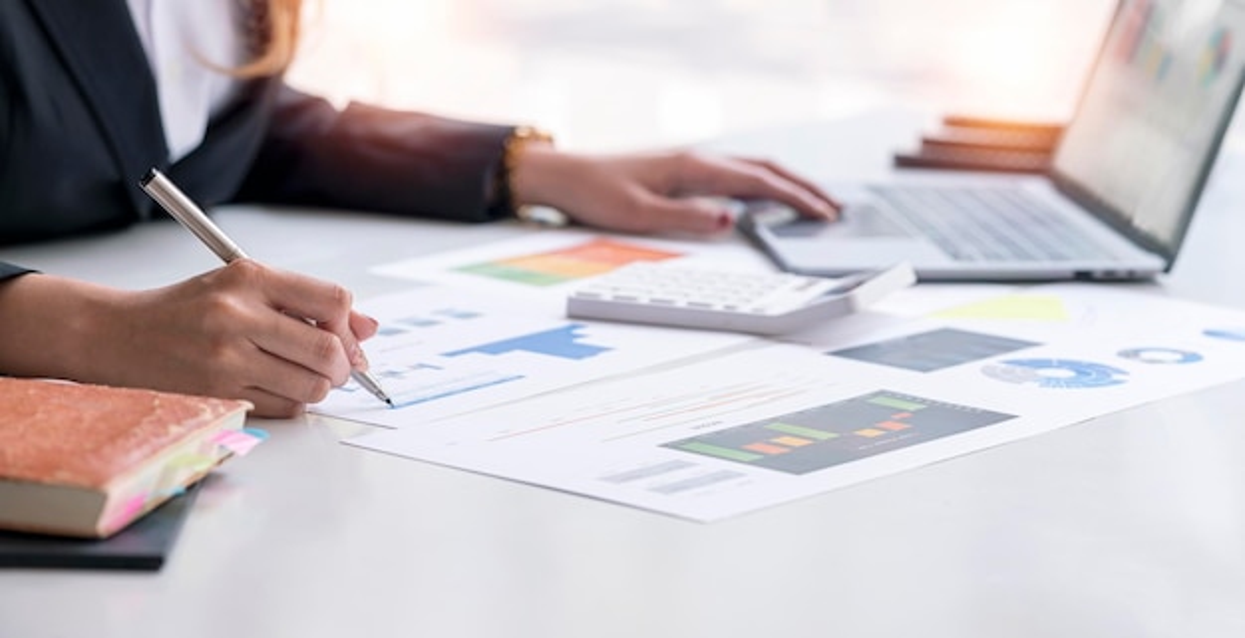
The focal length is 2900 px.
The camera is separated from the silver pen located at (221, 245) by 1.20 meters.
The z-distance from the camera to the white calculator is 1.36 meters.
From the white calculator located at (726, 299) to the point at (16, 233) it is 0.38 meters.
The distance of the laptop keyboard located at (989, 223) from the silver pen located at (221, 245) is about 0.54 meters.
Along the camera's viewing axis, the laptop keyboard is 1.59 meters out.
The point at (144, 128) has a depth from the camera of 1.48 meters.
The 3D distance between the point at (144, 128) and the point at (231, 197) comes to 0.16 meters.
